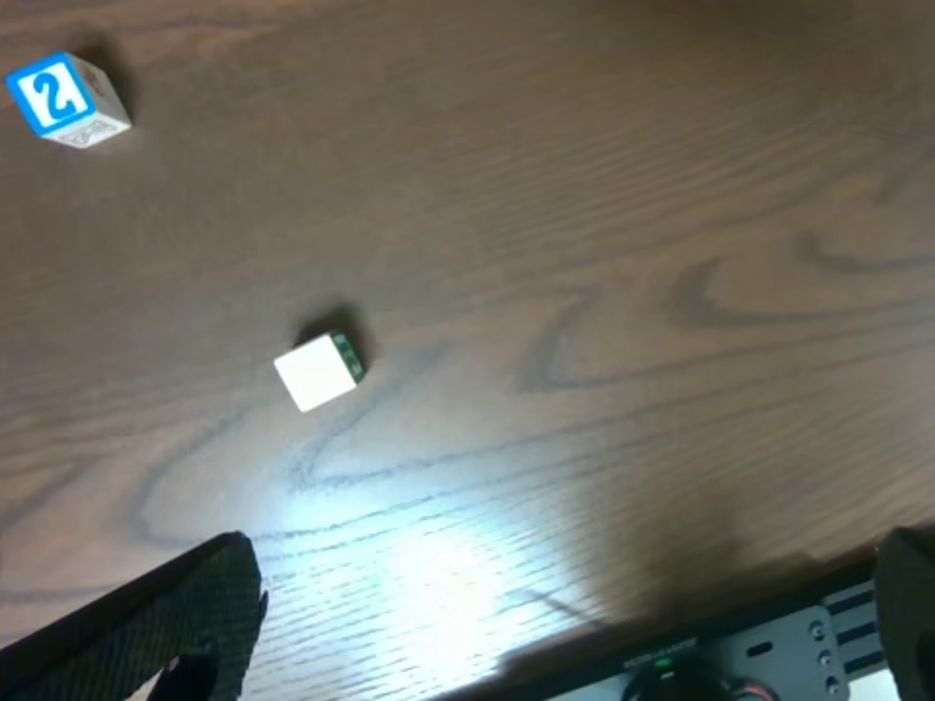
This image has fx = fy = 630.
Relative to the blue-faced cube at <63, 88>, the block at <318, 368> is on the right in the image.
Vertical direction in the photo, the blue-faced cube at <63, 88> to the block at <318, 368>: down.
